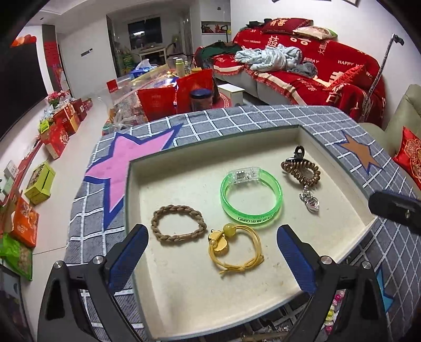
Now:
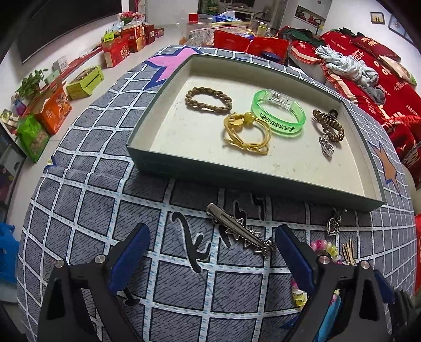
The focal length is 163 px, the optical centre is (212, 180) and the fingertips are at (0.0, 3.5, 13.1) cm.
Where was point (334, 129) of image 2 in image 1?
[307, 169]
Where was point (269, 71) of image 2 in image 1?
[219, 141]
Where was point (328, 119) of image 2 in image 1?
[298, 163]
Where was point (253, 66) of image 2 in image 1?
[200, 144]
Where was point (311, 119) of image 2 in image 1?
[281, 174]
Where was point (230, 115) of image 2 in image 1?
[209, 238]
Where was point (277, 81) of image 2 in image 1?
[231, 145]
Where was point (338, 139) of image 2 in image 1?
[316, 180]
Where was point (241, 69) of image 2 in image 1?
[188, 154]
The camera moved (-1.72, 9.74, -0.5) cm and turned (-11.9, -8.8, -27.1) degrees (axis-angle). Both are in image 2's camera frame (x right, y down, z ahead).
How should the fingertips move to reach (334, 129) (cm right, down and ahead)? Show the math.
In image 1: (307, 169)
Lens distortion: too large to triangulate
Estimated depth ≈ 20.7 cm
Right of the camera ≈ 20.6 cm
Down from the camera ≈ -8.5 cm
Offset = (right, down, depth) - fingertips = (20.6, -8.5, 20.7) - (0.0, 3.5, 13.1) = (20.6, -12.0, 7.6) cm
Between the fingers? no
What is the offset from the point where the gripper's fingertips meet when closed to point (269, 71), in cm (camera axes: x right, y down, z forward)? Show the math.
In image 1: (219, 141)
Lens distortion: too large to triangulate
Estimated depth ≈ 21.1 cm
Right of the camera ≈ 9.3 cm
Down from the camera ≈ -17.8 cm
Offset = (right, down, depth) - fingertips = (9.3, -17.8, 21.1) - (0.0, 3.5, 13.1) = (9.3, -21.3, 8.0) cm
Between the fingers? no
